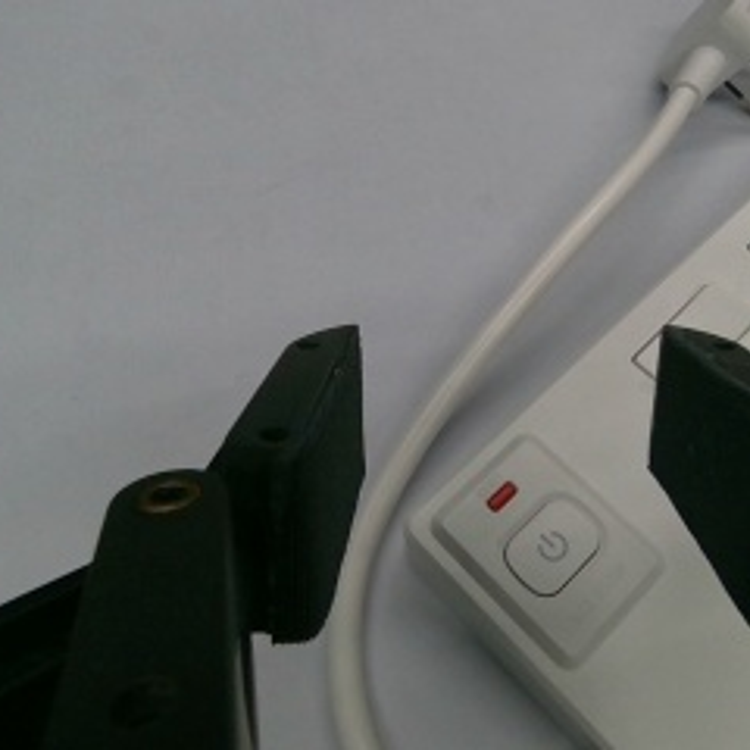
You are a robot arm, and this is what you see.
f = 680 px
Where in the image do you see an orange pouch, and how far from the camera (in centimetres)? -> I can't tell, because I don't see any orange pouch.
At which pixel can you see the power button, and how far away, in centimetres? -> (554, 548), 12.9 cm
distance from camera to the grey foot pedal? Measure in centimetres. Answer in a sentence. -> No grey foot pedal in view, so I can't say.
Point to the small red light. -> (501, 498)
